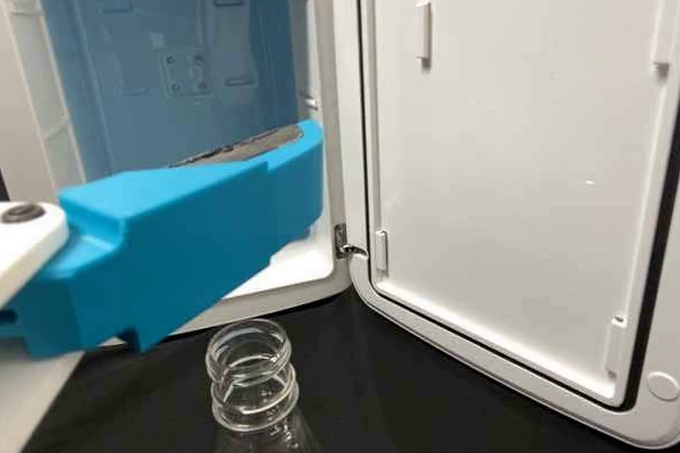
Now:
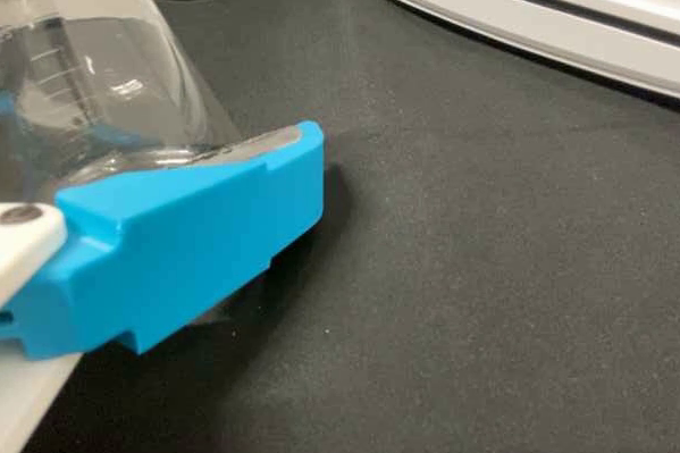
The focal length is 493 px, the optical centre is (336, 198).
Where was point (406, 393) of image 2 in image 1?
out of view
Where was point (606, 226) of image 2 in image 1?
out of view
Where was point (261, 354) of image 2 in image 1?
out of view
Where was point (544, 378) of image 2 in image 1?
out of view
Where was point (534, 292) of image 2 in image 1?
out of view
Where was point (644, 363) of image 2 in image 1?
out of view
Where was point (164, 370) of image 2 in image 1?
out of view
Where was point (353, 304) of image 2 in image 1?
out of view
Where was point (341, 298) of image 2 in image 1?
out of view
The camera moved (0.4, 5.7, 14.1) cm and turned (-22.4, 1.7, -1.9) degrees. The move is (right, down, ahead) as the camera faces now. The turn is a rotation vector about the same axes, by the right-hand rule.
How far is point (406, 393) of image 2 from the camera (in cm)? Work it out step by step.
Match in image 1: out of view, so can't triangulate
Depth ~ 13.1 cm
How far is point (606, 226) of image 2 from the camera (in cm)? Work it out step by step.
Match in image 1: out of view, so can't triangulate
Depth ~ 16.8 cm
